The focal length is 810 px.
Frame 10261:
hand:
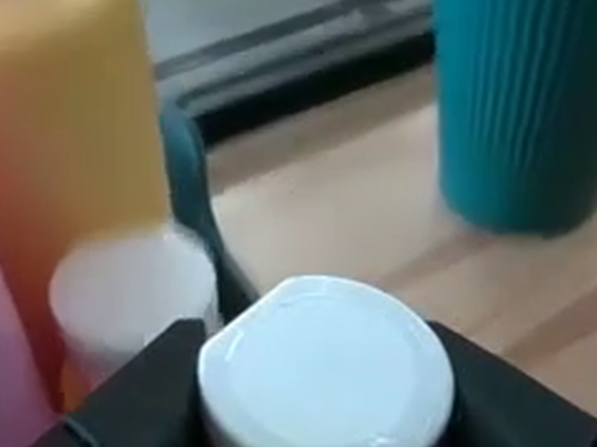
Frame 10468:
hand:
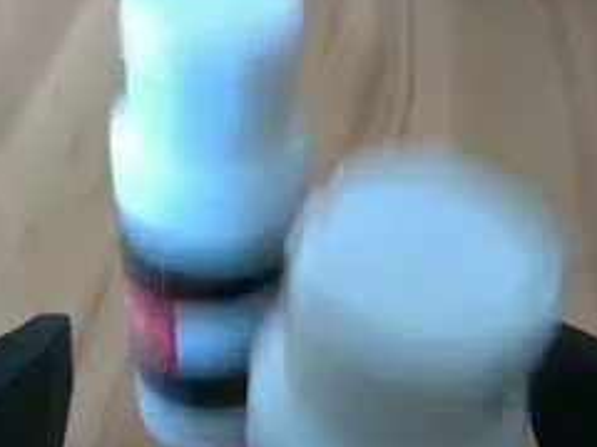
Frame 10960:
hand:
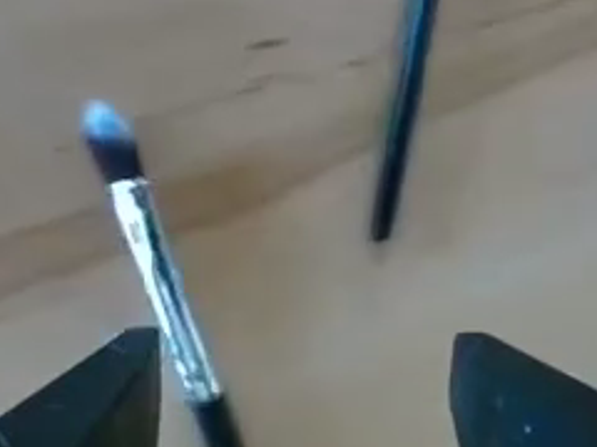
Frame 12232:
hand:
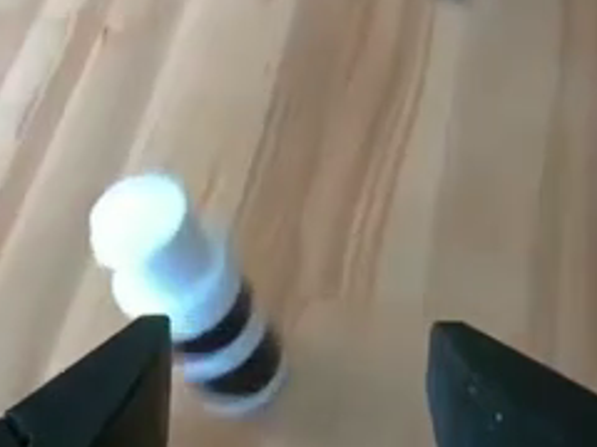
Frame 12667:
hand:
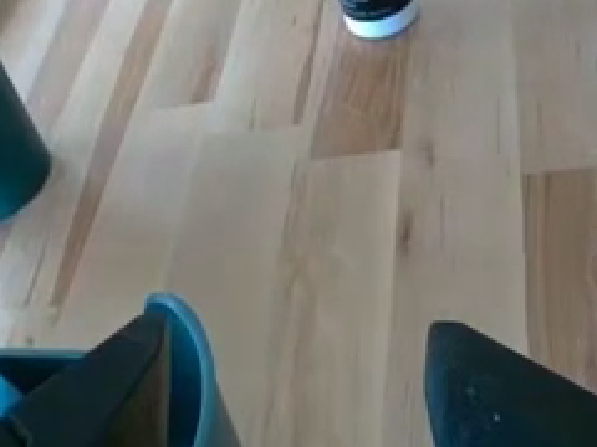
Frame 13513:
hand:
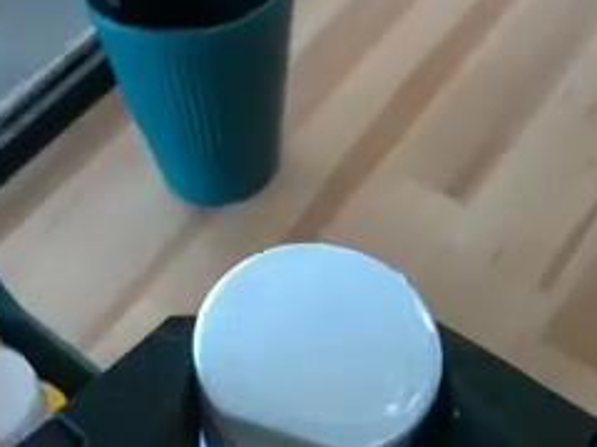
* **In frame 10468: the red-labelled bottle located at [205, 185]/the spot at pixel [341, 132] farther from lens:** the spot at pixel [341, 132]
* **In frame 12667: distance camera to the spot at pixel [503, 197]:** 29.5 cm
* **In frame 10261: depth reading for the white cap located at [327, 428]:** 7.9 cm
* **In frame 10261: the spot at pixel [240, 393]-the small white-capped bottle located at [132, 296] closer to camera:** the spot at pixel [240, 393]
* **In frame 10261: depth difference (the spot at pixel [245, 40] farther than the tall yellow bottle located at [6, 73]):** 188.5 cm
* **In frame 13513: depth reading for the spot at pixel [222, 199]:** 35.4 cm
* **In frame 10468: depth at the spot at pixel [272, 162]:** 12.1 cm
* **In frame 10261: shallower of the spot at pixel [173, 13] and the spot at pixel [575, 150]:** the spot at pixel [575, 150]
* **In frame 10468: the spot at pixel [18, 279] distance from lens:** 20.1 cm
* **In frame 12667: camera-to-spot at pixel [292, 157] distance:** 33.9 cm
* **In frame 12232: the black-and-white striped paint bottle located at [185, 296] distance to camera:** 21.3 cm
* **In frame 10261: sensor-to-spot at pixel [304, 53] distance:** 33.1 cm
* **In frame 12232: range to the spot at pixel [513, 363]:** 9.2 cm
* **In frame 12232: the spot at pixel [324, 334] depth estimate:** 28.4 cm
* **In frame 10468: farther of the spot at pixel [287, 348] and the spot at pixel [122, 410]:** the spot at pixel [122, 410]
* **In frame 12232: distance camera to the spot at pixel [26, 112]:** 38.5 cm
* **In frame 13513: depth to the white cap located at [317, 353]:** 8.6 cm
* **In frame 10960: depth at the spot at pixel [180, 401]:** 14.5 cm
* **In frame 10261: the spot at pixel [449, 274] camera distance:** 26.5 cm
